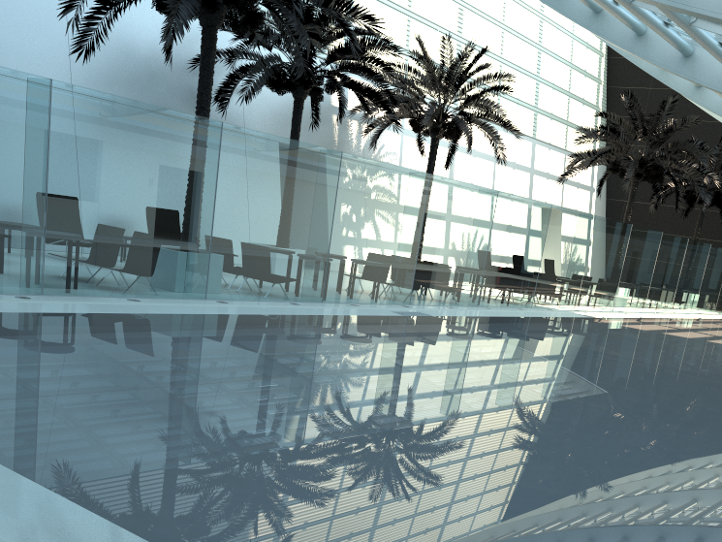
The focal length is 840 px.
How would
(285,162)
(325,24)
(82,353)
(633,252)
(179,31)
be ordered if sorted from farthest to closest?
(633,252) > (325,24) > (285,162) > (179,31) > (82,353)

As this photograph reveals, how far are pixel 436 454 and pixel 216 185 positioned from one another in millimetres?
8141

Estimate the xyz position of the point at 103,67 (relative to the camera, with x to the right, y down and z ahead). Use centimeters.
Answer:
(-554, -424, 1962)

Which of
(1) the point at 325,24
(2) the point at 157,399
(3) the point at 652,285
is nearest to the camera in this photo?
(2) the point at 157,399

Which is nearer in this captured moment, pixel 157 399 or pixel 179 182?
pixel 157 399

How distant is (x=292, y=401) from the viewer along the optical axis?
7.36 m

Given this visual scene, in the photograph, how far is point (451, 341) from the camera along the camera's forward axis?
43.6 feet

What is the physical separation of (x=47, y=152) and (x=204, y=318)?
2.79m

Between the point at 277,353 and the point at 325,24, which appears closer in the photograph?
the point at 277,353

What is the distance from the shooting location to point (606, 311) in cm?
2591

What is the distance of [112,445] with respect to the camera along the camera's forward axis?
17.5 ft

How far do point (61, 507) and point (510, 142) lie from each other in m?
31.7

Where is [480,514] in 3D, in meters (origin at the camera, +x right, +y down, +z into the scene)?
(0.73, 1.46, 4.98)

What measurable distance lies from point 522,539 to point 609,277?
2264 centimetres

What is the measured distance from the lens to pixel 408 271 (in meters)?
17.8

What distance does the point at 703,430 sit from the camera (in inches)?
349

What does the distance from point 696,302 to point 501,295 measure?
15931mm

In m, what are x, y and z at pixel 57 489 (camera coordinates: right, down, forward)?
(-1.63, 1.15, 4.39)

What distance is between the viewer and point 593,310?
25457 millimetres

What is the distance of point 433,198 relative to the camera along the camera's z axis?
18.1m

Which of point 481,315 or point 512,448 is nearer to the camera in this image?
point 512,448

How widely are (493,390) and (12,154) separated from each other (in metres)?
6.46

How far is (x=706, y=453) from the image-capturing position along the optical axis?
7.75 metres
